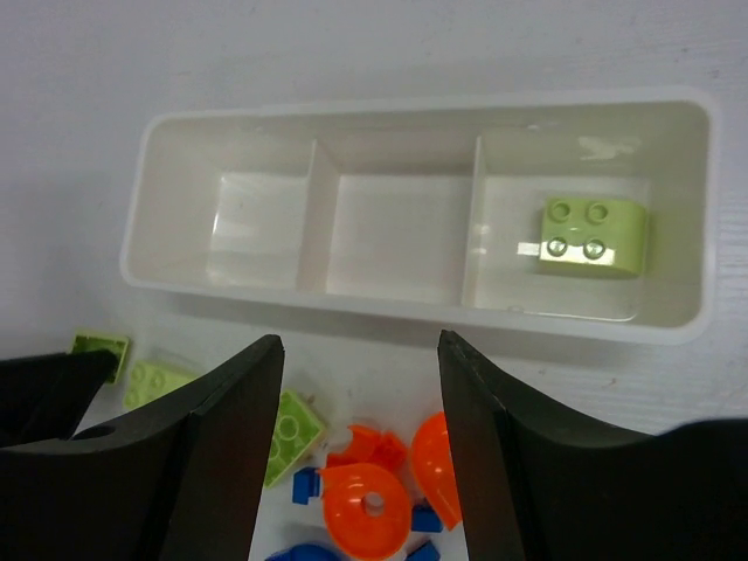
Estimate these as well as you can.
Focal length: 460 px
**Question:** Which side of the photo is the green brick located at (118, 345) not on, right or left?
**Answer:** Right.

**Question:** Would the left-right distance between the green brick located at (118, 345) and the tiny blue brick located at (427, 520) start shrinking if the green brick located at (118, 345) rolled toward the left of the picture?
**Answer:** No.

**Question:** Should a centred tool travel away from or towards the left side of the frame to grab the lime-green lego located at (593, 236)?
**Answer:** Away from.

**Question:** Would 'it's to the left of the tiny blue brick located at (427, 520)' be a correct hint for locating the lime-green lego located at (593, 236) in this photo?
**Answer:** No.

